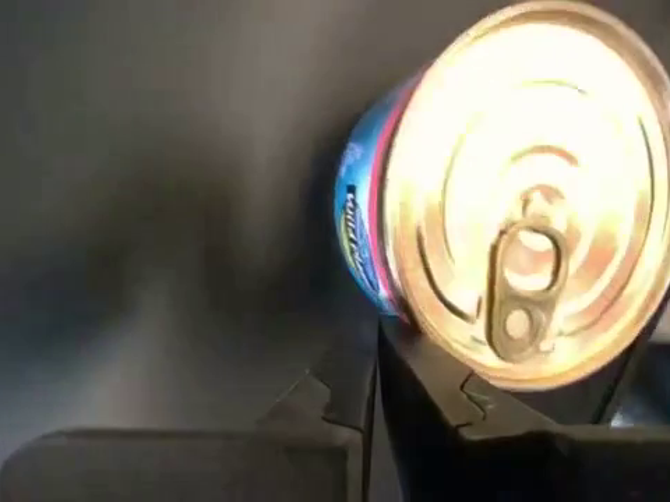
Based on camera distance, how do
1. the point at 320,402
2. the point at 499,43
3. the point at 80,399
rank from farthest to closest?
the point at 80,399 → the point at 499,43 → the point at 320,402

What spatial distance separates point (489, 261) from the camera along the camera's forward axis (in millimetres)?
95

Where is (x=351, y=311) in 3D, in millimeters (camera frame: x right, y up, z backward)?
(5, -18, -134)

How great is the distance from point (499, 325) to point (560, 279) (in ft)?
0.057

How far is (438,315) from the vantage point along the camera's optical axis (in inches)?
3.66

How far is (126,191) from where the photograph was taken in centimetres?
10.8

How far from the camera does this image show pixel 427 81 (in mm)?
88

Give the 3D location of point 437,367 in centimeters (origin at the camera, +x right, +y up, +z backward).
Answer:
(1.7, -2.0, -7.6)

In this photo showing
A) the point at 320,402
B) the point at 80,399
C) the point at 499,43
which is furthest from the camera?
the point at 80,399

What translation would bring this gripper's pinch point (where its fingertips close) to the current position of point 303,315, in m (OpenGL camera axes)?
(-0.019, 0.001, -0.020)

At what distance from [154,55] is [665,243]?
5.10 inches

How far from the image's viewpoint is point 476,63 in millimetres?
89

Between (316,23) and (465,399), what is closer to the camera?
(465,399)

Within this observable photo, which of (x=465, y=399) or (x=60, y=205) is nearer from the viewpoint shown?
(x=465, y=399)

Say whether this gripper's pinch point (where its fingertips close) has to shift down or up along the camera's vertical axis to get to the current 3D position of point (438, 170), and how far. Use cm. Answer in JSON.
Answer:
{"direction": "up", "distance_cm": 3.6}

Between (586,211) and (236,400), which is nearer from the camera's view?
(586,211)

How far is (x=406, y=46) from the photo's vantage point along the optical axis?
127 mm

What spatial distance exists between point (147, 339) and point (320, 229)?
0.177 feet

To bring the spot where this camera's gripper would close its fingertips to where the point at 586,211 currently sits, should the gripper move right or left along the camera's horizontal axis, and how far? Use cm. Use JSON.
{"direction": "right", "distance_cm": 4.6}

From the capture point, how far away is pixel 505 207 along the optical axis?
0.311 feet

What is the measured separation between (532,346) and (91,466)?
0.293ft

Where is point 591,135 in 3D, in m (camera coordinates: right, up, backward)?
(0.056, 0.025, -0.098)

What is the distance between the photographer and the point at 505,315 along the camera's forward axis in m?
0.096

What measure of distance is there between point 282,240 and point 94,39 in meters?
0.065

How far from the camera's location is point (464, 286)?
0.310 ft

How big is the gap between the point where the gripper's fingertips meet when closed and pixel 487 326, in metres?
0.026
